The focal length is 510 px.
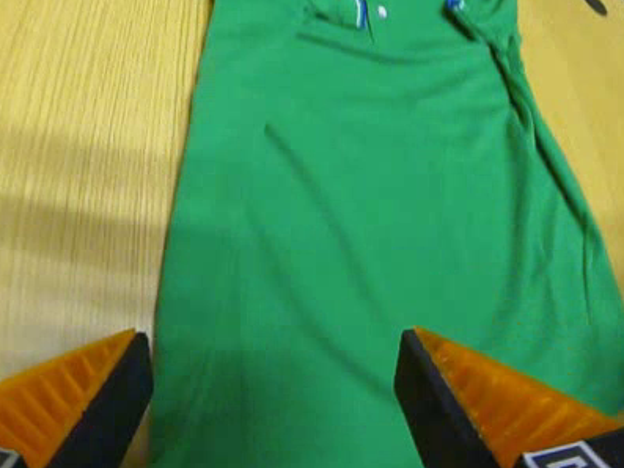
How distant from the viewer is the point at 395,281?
0.903ft

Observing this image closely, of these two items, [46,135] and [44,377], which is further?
[46,135]

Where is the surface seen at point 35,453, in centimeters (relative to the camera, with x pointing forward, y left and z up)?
(8.5, 5.5, -5.6)

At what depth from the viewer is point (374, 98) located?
31.3 cm

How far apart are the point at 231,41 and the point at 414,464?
0.980 feet

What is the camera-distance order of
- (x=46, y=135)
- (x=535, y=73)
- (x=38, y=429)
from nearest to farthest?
(x=38, y=429)
(x=46, y=135)
(x=535, y=73)

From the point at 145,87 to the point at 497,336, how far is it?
26.5cm

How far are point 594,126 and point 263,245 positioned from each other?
344mm

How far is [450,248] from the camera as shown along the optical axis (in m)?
0.30

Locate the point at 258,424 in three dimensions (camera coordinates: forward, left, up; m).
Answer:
(0.224, 0.024, -0.105)

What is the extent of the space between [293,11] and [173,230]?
0.19m

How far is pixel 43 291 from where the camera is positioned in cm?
20.6

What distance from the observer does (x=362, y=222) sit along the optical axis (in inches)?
11.00

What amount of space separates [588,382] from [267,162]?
0.897 ft

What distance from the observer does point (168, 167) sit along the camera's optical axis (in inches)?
9.78

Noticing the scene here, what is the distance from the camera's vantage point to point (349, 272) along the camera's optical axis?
0.874 feet

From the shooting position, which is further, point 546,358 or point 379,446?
point 546,358

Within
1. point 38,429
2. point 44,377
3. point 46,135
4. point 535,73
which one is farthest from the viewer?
point 535,73

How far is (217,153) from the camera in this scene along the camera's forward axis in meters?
0.26

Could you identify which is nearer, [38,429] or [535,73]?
[38,429]

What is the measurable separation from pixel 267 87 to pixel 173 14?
0.08 meters

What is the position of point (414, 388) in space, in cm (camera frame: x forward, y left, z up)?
(14.0, -3.0, -5.3)

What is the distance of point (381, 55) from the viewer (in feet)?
1.06
